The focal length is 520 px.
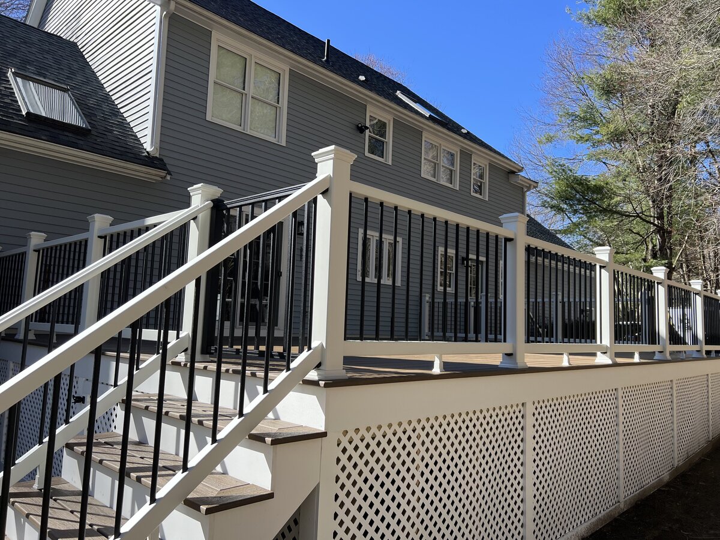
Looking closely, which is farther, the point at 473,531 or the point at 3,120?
the point at 3,120

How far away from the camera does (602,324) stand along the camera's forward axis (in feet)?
16.8

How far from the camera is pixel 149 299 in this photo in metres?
1.84

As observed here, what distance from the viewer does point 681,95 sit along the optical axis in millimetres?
12453

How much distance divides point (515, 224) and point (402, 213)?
7369 mm

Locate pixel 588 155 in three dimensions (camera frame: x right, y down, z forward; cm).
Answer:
(736, -371, 1689)

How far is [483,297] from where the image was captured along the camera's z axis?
11656 millimetres

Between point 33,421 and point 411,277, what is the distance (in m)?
7.85

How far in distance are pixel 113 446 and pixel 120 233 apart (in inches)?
91.3

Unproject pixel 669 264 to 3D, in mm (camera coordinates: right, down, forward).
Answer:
(9374, -155, 15875)

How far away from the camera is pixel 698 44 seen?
9820mm

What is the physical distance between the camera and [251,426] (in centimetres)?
223

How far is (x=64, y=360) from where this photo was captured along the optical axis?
155 centimetres

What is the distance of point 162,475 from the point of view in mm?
2428

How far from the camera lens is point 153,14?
8.12 meters

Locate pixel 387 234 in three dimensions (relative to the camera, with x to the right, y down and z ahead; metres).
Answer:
(0.62, -0.78, 11.57)

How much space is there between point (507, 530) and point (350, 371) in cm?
156

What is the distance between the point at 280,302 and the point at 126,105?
4049mm

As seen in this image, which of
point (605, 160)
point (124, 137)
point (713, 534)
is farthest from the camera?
point (605, 160)

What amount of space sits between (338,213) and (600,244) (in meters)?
18.6

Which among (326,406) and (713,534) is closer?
(326,406)

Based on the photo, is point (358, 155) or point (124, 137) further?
point (358, 155)

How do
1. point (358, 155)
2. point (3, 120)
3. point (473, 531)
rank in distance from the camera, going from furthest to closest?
point (358, 155) > point (3, 120) > point (473, 531)
